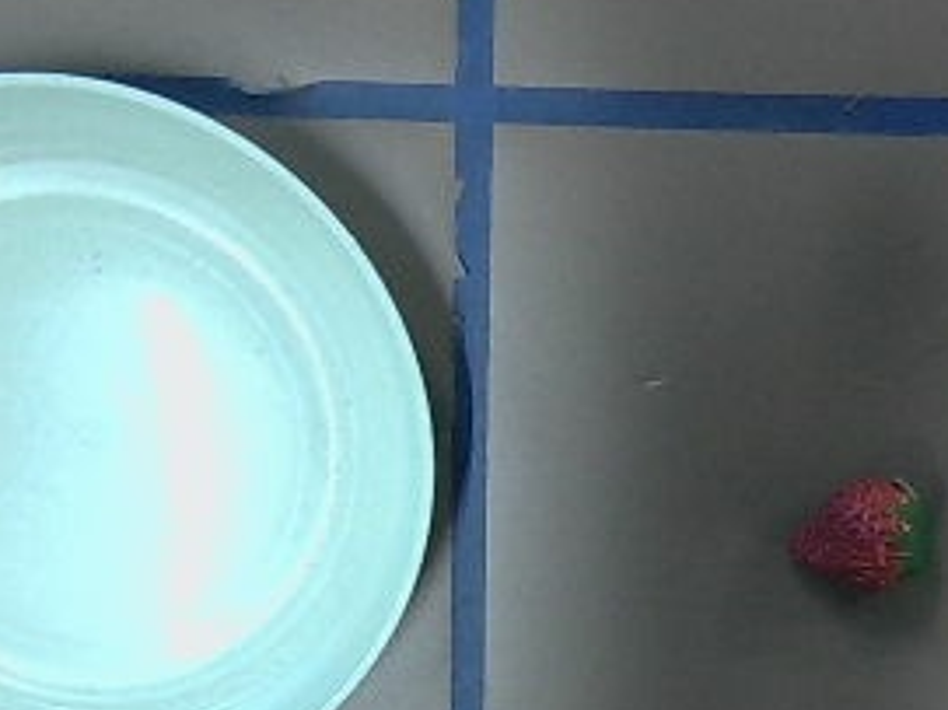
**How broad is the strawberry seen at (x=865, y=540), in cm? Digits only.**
3.1

